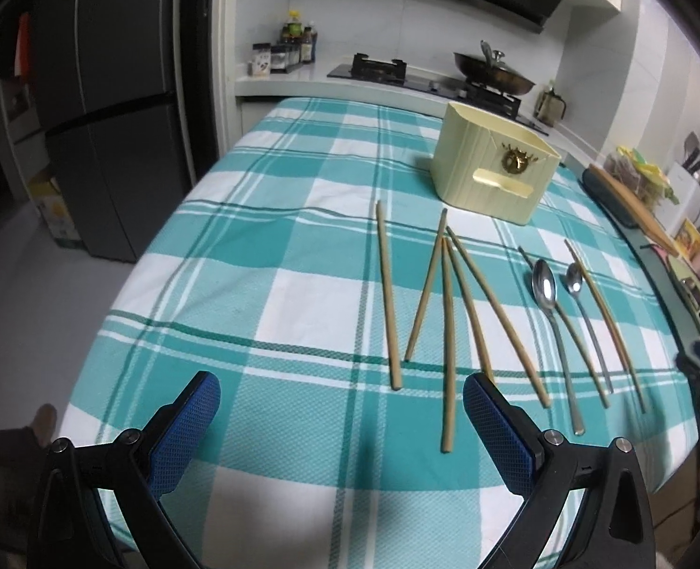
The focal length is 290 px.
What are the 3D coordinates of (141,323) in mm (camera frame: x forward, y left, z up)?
(199, 177, -32)

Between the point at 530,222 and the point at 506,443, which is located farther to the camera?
the point at 530,222

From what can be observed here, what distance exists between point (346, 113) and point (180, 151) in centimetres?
53.0

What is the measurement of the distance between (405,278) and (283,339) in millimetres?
127

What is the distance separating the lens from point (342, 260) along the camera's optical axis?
0.912ft

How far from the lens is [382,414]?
18.4 cm

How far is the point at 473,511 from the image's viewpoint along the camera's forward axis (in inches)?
5.43

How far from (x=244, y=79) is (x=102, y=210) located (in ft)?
2.81

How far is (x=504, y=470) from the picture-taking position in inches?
2.69

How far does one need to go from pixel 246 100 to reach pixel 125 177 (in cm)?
54.9

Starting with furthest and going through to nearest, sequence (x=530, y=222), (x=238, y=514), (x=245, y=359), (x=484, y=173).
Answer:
(x=530, y=222), (x=484, y=173), (x=245, y=359), (x=238, y=514)

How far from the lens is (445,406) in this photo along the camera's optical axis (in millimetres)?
192

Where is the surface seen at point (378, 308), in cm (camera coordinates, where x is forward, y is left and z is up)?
(24.5, -2.4, -2.1)

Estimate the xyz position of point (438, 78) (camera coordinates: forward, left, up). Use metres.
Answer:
(1.010, -0.400, 0.912)

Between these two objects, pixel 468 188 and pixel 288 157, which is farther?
pixel 288 157

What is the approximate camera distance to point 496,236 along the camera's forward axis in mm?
347

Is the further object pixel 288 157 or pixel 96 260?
pixel 96 260

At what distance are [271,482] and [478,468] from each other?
5.51 inches

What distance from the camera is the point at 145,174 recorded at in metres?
0.77

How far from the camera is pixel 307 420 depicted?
17.6cm

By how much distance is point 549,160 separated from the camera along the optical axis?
29.4 cm

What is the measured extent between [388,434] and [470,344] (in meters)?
0.11

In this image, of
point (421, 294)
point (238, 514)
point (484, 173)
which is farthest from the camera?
point (484, 173)
